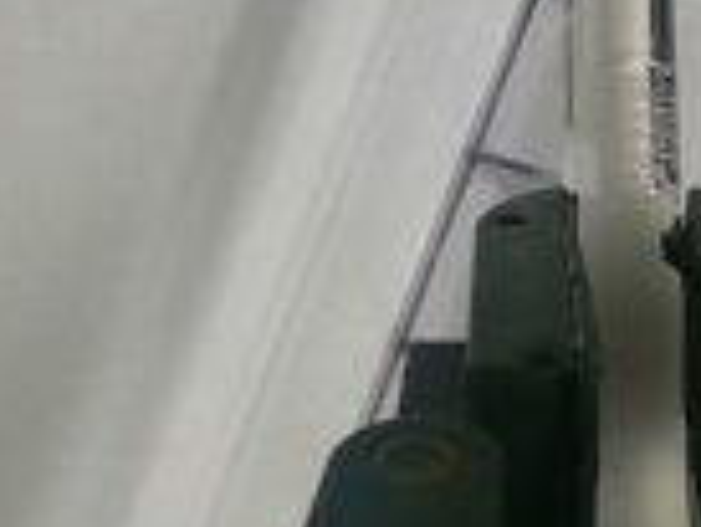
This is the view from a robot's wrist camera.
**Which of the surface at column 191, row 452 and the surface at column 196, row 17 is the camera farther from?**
The surface at column 191, row 452.

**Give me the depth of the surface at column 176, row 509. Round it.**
Approx. 0.19 metres.

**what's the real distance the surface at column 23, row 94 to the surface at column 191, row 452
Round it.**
Approx. 0.07 metres.

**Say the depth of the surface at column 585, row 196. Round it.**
Approx. 0.09 metres.

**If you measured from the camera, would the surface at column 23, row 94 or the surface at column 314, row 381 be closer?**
The surface at column 23, row 94.

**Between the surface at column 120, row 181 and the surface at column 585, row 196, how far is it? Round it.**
Approx. 0.08 metres.

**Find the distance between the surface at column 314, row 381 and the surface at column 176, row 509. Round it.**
Approx. 0.03 metres.

